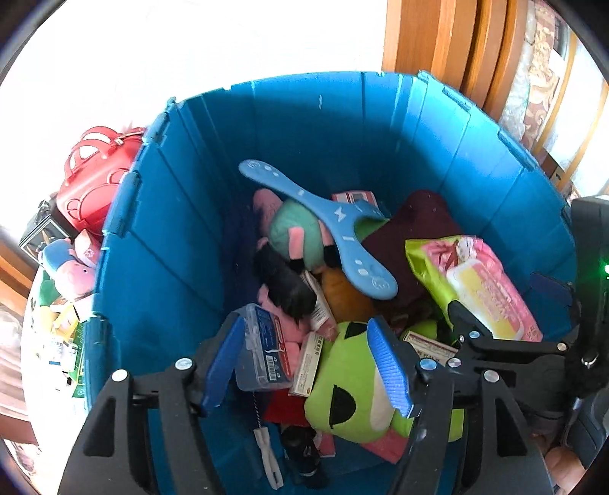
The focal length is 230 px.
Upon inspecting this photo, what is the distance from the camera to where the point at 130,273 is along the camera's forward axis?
11.9 centimetres

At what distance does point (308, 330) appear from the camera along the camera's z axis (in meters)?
0.247

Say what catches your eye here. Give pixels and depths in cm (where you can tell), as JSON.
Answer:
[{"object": "green plush", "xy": [350, 396], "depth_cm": 17.8}, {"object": "blue bin", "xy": [183, 243], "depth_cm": 20.2}, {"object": "clear box", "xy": [263, 350]}, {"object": "blue boomerang", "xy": [335, 225], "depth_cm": 28.5}, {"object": "red bag", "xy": [96, 179]}, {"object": "black roll", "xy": [289, 281], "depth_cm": 26.1}]

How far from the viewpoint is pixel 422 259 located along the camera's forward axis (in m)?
0.183

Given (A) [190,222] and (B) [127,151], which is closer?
(A) [190,222]

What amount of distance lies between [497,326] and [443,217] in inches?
5.87

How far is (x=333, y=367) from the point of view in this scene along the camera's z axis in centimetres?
20.2

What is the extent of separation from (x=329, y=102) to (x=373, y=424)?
40.7cm

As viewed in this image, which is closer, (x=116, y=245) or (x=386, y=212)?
(x=116, y=245)

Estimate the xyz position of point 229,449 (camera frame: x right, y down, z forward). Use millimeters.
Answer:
(-68, 173, 150)

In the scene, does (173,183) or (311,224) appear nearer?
(173,183)

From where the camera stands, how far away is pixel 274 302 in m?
0.266

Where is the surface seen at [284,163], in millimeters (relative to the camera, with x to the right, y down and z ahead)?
(-34, -157, 368)

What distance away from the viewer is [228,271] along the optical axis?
0.989 ft

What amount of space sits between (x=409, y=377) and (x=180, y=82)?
0.617 metres

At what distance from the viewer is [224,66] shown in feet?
1.218

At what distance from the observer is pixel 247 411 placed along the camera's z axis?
8.18 inches

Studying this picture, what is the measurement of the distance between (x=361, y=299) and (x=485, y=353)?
0.188 m
